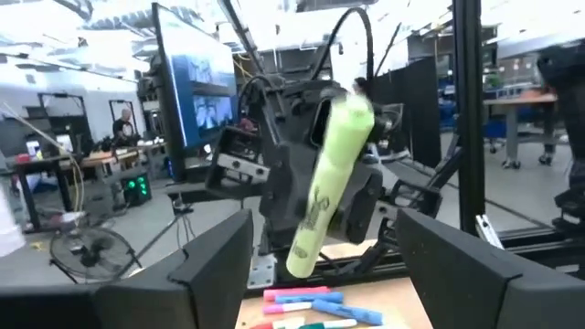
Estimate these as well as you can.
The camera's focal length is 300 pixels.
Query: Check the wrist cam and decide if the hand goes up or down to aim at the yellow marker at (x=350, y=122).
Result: Up, toward the yellow marker at (x=350, y=122).
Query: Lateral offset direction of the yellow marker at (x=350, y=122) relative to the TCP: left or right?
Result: Right!
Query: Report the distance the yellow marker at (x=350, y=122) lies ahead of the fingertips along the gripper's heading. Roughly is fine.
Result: 4 cm ahead.
